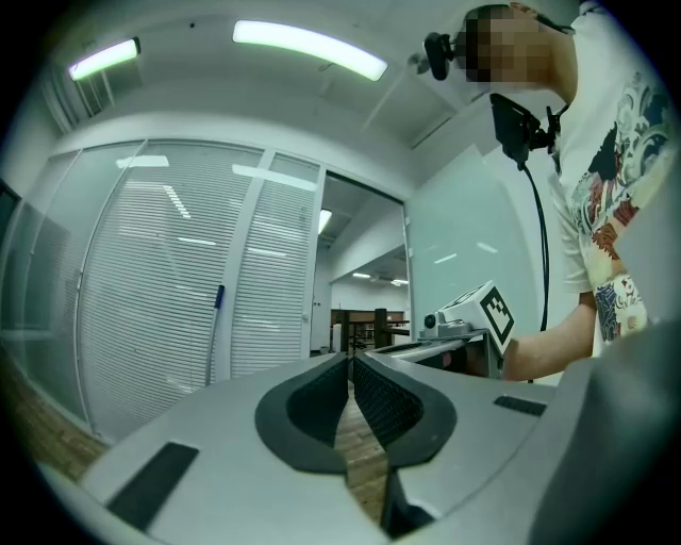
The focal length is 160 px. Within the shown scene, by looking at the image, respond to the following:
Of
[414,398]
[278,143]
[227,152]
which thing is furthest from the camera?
[278,143]

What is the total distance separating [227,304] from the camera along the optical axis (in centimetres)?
79.9

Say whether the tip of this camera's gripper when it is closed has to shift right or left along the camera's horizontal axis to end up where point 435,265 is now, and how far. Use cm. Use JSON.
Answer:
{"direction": "right", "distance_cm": 76.6}

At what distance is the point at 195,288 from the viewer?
734 millimetres

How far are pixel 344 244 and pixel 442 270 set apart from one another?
306.8cm

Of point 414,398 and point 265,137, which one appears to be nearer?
point 414,398

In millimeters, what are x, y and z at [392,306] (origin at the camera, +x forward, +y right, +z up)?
(5290, 1575, -1102)

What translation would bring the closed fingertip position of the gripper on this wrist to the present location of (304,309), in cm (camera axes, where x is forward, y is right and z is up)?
(88.2, -26.7, -17.3)

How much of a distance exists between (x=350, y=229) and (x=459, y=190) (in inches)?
114.41

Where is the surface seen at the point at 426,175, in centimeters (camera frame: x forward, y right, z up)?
(203.7, 119.9, 147.3)

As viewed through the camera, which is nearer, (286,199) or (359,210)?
(286,199)

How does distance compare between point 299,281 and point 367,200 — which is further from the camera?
point 367,200

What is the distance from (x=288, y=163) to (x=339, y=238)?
10.493ft

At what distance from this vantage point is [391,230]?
255.7cm

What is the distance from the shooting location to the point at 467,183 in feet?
3.330

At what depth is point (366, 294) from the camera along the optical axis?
16.828 ft

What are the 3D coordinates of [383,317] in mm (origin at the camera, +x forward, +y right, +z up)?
(2645, 644, -751)

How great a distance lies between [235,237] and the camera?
885 mm

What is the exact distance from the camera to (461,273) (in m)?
1.069

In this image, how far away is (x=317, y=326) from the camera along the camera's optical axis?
14.104 ft

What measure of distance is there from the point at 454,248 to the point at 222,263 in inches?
64.43

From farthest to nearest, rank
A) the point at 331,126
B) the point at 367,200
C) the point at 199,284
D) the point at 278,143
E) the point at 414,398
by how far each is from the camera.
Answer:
1. the point at 367,200
2. the point at 331,126
3. the point at 278,143
4. the point at 199,284
5. the point at 414,398

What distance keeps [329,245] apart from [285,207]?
3.839m

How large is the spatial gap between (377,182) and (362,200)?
74.95 inches

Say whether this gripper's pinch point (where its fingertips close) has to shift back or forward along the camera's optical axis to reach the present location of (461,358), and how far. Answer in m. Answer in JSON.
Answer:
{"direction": "forward", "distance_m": 0.030}

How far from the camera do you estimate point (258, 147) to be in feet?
3.425

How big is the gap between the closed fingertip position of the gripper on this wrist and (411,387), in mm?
54
